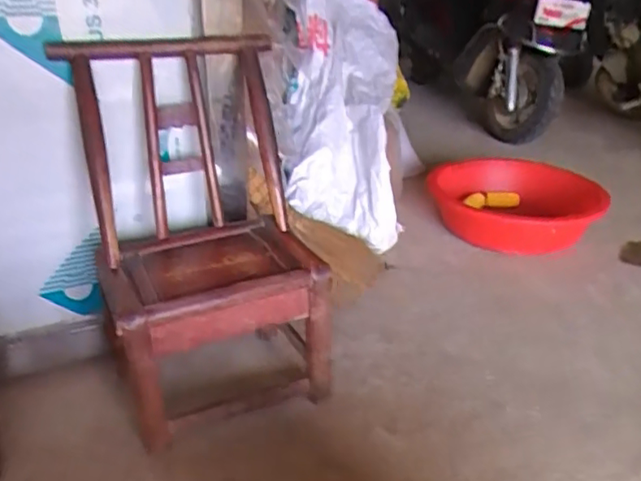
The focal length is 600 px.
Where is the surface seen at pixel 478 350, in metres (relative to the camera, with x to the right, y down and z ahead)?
(0.356, 0.247, 1.339)

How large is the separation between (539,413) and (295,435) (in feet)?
1.613

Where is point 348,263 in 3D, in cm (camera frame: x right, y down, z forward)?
(6.9, 5.8, 149.1)

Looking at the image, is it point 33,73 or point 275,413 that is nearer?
point 33,73

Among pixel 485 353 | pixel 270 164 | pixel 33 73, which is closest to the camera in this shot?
pixel 33 73

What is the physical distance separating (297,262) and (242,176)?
1.283 ft

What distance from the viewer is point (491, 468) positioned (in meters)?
1.023

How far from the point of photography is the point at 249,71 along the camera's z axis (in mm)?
998

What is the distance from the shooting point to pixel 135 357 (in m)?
0.904

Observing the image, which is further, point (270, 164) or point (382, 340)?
point (382, 340)

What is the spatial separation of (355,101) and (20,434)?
4.030 feet

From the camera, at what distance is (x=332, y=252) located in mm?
1458

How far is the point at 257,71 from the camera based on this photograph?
1.003 metres

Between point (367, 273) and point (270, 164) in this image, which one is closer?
point (270, 164)

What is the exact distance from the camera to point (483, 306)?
148.8cm

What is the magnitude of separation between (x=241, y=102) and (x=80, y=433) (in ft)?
2.178

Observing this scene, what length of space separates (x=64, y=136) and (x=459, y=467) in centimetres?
86.2

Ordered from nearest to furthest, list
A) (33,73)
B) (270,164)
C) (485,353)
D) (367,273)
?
(33,73) → (270,164) → (485,353) → (367,273)

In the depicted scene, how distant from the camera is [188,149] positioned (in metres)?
1.118

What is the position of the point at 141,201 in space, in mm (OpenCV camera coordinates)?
(-345, -76, 1152)

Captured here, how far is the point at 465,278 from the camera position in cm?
159.1

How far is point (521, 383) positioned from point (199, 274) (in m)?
0.711

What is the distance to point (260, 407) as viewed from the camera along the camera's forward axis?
3.627 ft
